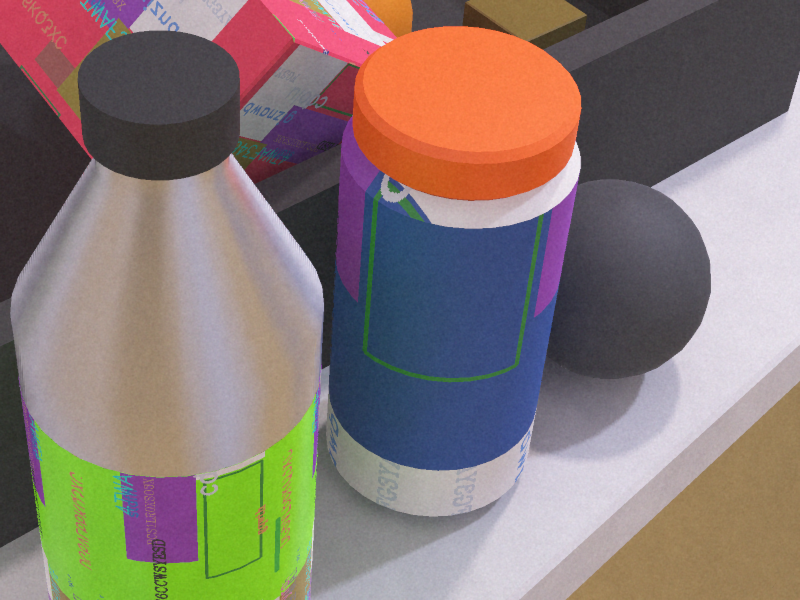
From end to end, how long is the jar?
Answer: 14.1 centimetres
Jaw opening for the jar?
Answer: 5.9 centimetres
